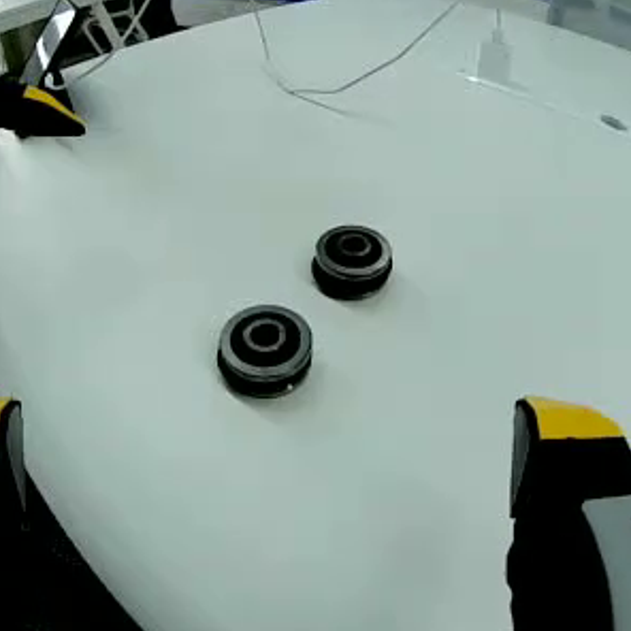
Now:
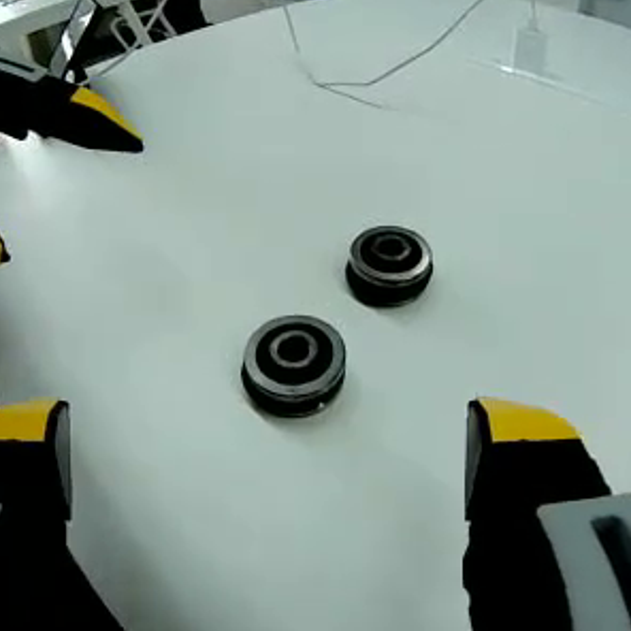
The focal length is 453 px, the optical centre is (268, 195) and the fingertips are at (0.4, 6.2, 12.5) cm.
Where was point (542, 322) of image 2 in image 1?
[500, 315]
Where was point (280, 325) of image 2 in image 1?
[252, 313]
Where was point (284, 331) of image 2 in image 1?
[256, 319]
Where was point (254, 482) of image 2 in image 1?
[229, 457]
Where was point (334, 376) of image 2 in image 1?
[301, 360]
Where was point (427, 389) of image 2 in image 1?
[390, 373]
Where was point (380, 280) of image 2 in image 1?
[343, 274]
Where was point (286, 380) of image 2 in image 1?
[258, 363]
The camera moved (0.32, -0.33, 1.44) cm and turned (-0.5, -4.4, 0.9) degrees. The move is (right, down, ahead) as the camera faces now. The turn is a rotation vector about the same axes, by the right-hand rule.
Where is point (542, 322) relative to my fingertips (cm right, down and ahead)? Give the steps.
Same point in image 1: (500, 315)
Lens distortion: too large to triangulate
Estimated depth ≈ 18.8 cm
Right of the camera ≈ 13.5 cm
Down from the camera ≈ 6.3 cm
Offset = (right, down, depth) - fingertips = (13.5, 6.3, 18.8) - (0.4, 6.2, 12.5) = (13.1, 0.1, 6.3) cm
Is that point where the fingertips would close? no
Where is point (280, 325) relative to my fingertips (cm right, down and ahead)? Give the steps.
Same point in image 1: (252, 313)
Lens distortion: small
Without the rotation = (252, 313) rotated by (0.5, 4.4, -0.9) degrees = (289, 309)
Parallax in y = 309 - 325 = -16 px
Pixels from centre = 309 - 195 = 114 px
Depth = (focal length · move down - pixels from centre · move ahead) / parallax = (453 · (-0.33) - 114 · 1.44) / (-16) = (-149.49 - 164.16) / (-16) = -313.65 / (-16) = 19.6 cm
Right of the camera ≈ 0.5 cm
Down from the camera ≈ 5.8 cm
Offset = (right, down, depth) - fingertips = (0.5, 5.8, 19.6) - (0.4, 6.2, 12.5) = (0.1, -0.4, 7.1) cm
Is that point where the fingertips would close? no
